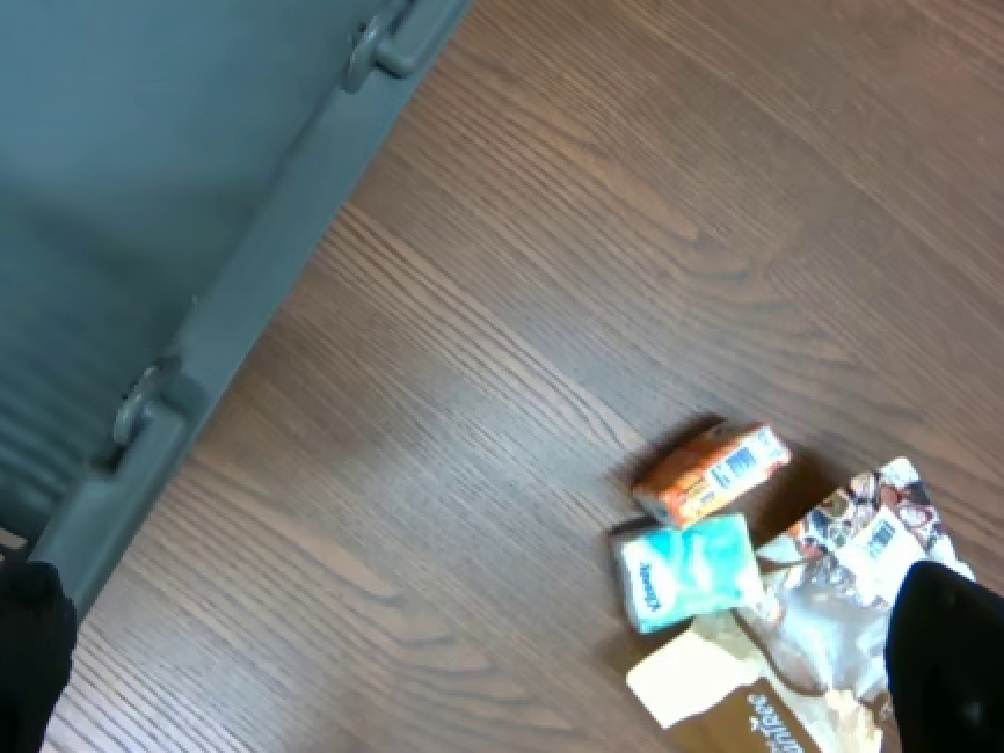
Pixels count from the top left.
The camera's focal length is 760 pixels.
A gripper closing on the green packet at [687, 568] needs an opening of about 4.9 cm.
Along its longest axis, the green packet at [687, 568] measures 7.6 cm.
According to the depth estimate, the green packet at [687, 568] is 42.5 cm from the camera.
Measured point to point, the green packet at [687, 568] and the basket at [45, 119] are 43.4 cm apart.
